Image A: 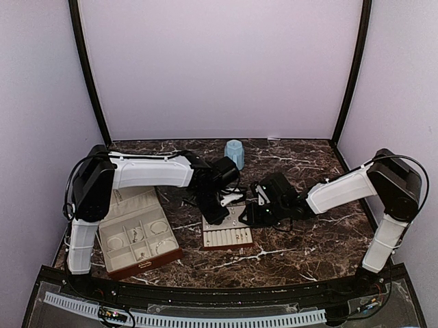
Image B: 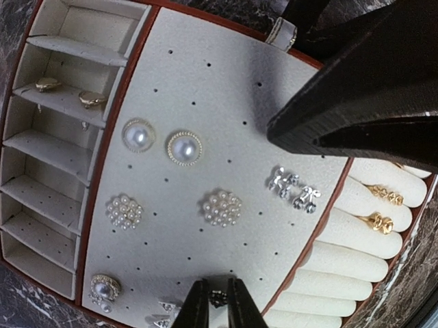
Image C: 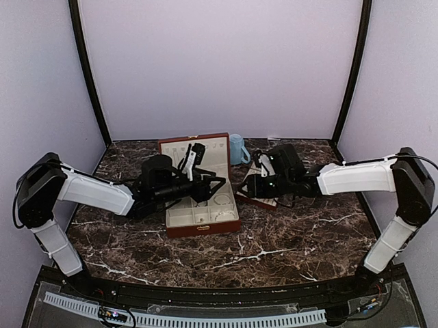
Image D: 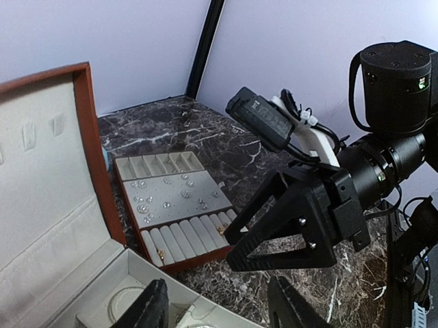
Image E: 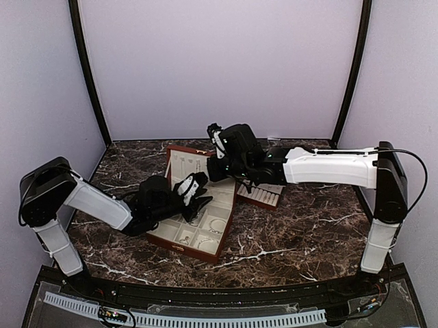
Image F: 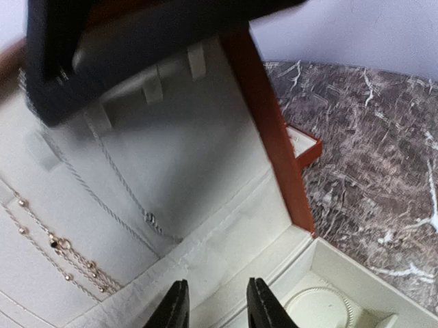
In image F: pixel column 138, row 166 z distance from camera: 106 millimeters
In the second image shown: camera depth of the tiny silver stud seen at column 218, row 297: 91 millimeters
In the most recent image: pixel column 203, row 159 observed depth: 122 millimeters
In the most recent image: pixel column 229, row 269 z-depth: 142 millimeters
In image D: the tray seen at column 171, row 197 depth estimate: 337 millimeters
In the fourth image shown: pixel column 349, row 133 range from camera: 567 millimeters
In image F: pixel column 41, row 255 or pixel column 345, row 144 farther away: pixel column 345, row 144
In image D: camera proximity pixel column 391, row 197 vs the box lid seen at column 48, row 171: the box lid seen at column 48, row 171
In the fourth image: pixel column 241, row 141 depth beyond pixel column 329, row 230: 448 millimeters
